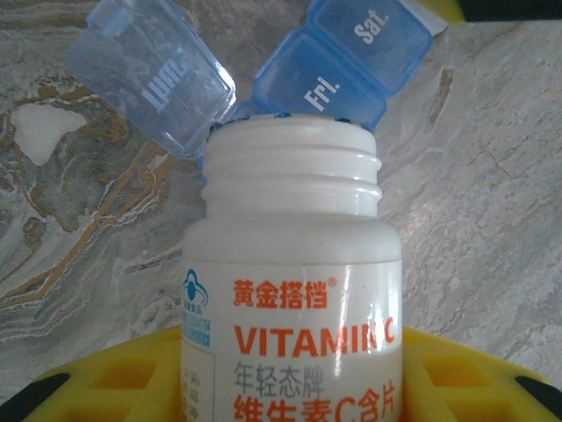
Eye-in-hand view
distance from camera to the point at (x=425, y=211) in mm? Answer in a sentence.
It's about 142 mm away.
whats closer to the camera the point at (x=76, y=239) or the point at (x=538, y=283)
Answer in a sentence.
The point at (x=76, y=239) is the nearer one.
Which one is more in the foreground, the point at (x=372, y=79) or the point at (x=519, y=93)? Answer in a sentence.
The point at (x=372, y=79) is closest.
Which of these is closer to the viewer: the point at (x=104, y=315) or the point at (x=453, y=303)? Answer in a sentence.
The point at (x=104, y=315) is the nearer one.
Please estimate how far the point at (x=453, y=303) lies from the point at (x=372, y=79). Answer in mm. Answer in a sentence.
That's roughly 99 mm.
